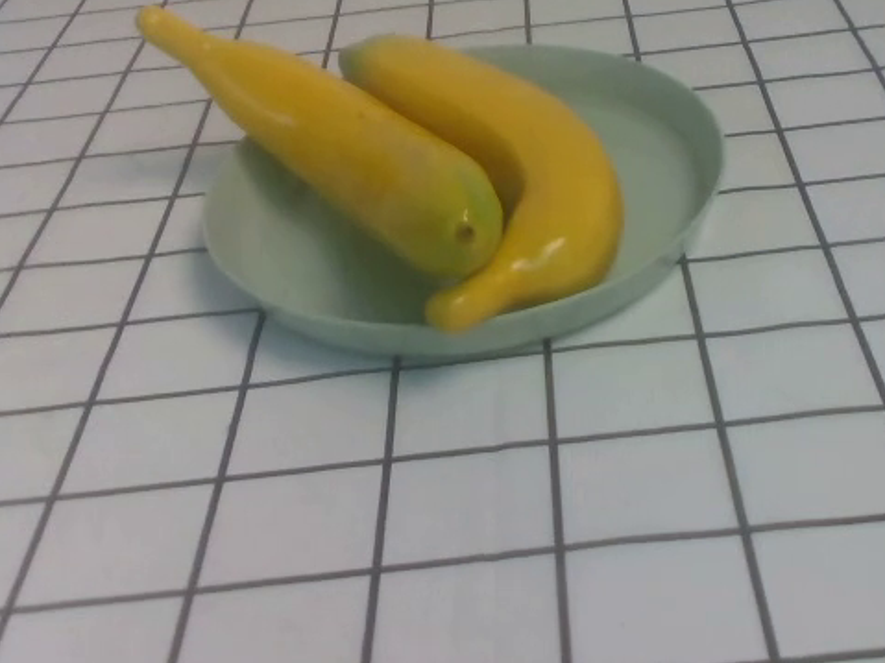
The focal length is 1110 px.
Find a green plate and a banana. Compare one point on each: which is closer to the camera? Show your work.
Green plate: at (326, 279), depth ≈ 36.5 cm
Banana: at (409, 187), depth ≈ 32.5 cm
Depths: 32.5 < 36.5
Closer to the camera: banana
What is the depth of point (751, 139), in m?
0.411
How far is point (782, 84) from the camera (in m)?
0.438
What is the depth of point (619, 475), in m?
0.293
